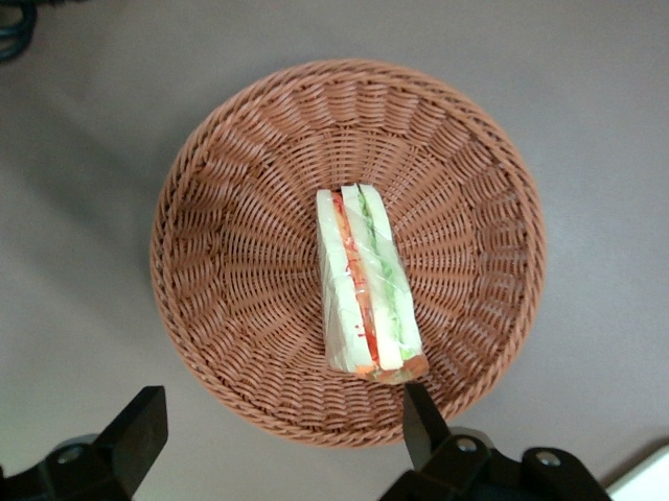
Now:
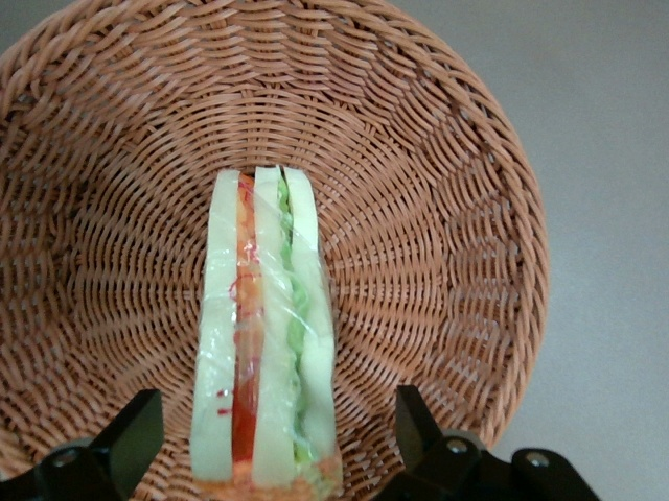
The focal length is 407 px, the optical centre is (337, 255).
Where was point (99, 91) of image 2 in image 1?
[237, 149]
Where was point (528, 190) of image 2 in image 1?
[527, 186]
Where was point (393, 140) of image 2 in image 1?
[431, 155]
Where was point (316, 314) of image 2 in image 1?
[399, 280]
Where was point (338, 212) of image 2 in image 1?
[397, 209]
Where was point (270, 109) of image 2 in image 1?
[344, 144]
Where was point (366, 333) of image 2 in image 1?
[423, 290]
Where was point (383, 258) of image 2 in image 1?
[430, 238]
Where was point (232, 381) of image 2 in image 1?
[361, 320]
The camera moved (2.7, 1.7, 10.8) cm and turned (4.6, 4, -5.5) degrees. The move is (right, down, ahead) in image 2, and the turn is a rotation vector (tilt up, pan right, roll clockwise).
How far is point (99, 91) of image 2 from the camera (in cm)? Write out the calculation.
Match in image 1: (237, 149)
Lens distortion: small
Corrected for the turn = (237, 149) rotated by (-4.6, -4, 5.5) degrees = (218, 171)
Parallax in x = 218 - 99 = 119 px
Pixels from centre = 218 - 337 = -119 px
Depth = (focal length * move right - pixels from centre * move ahead) / parallax = (407 * 2.7 - (-119) * 10.8) / 119 = (1098.9 - (-1285.2)) / 119 = 2384.1 / 119 = 20.0 cm
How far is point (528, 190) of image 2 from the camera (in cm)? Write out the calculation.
Match in image 1: (527, 186)
Lens distortion: small
Corrected for the turn = (527, 186) rotated by (-4.6, -4, 5.5) degrees = (496, 237)
Parallax in y = 237 - 190 = 47 px
Pixels from centre = 237 - 255 = -18 px
Depth = (focal length * move down - pixels from centre * move ahead) / parallax = (407 * 1.7 - (-18) * 10.8) / 47 = (691.9 - (-194.4)) / 47 = 886.3 / 47 = 18.9 cm
